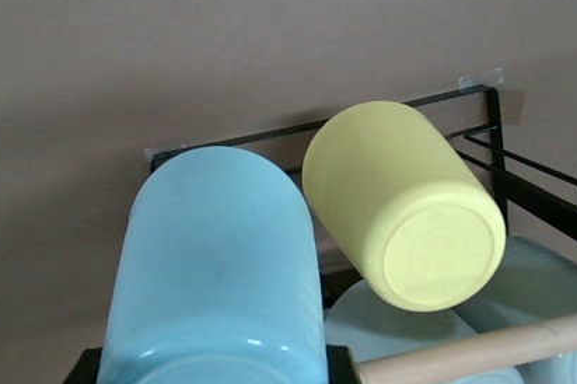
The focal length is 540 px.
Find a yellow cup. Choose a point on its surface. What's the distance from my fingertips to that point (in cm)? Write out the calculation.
Where the fingertips would meet: pixel (218, 371), depth ≈ 16.4 cm
Yellow cup: pixel (411, 216), depth ≈ 20.2 cm
Forward = object depth - fingertip depth = 20.2 - 16.4 = 3.8 cm
Right of the fingertips ≈ 6.9 cm
Down from the fingertips ≈ -4.3 cm
Distance = √(forward² + right² + down²) = √(3.8² + 6.9² + (-4.3)²) = 9.0 cm
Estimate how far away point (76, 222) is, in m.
0.36
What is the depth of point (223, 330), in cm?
12.3
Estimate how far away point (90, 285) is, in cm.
36.8
